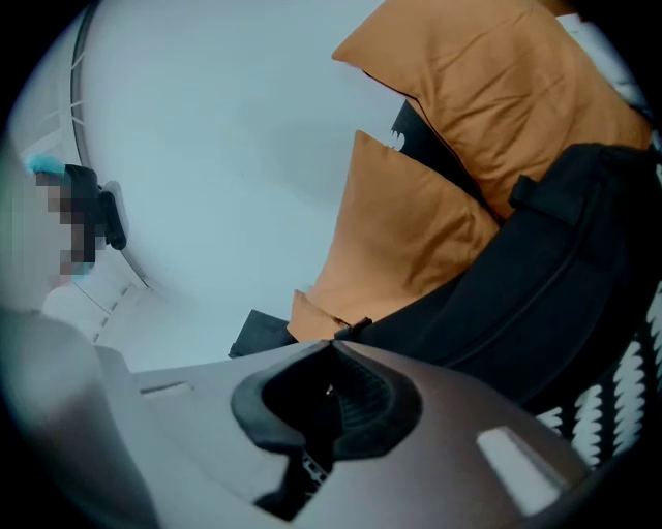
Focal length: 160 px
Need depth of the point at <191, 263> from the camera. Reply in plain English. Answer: From where the picture was taken, the point at <191, 263> is about 90.3cm away.
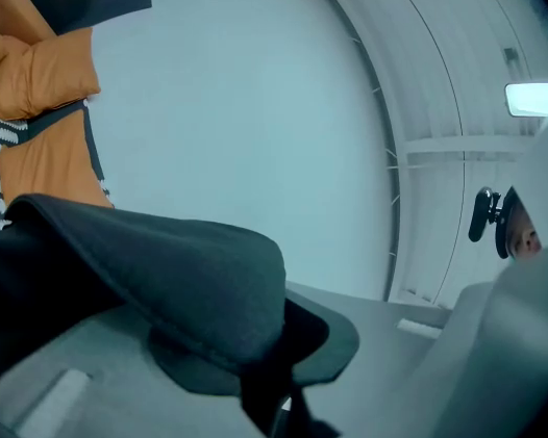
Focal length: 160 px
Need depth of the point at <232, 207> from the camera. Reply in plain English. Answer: From where the picture was taken, the point at <232, 207> is about 78.8cm away.
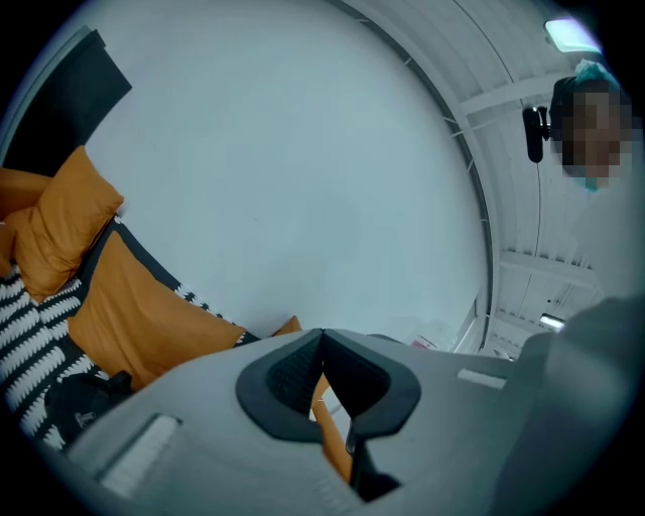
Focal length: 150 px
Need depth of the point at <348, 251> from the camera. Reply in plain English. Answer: From where the picture was taken, the point at <348, 251> is about 73.4cm away.
